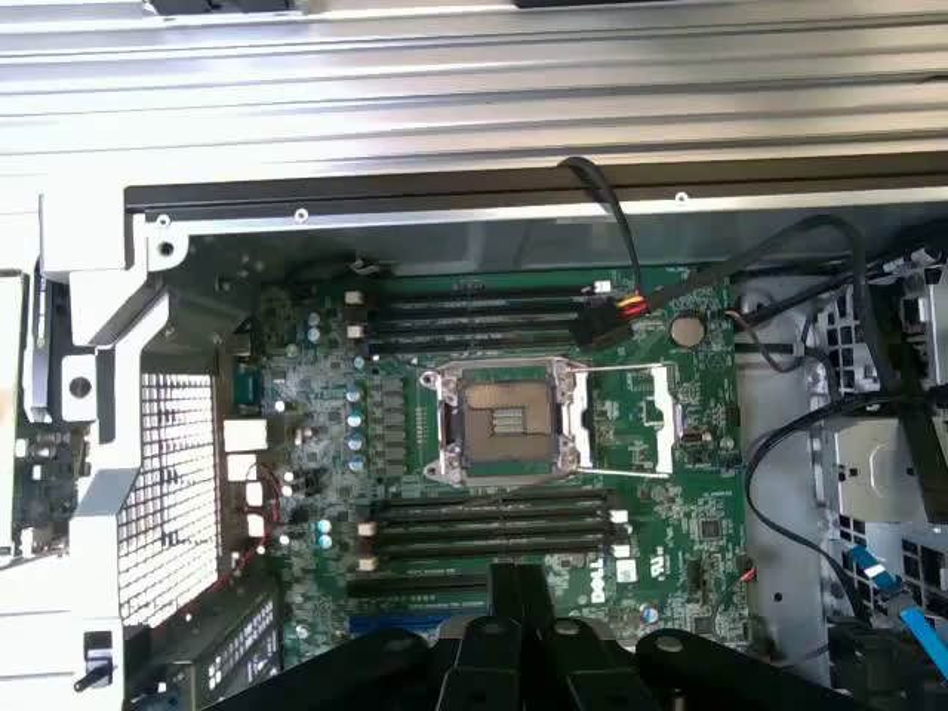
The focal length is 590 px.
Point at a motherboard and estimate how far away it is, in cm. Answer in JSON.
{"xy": [459, 440], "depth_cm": 35.6}
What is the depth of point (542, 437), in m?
0.36
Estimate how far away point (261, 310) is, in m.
0.36
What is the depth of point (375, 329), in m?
0.35
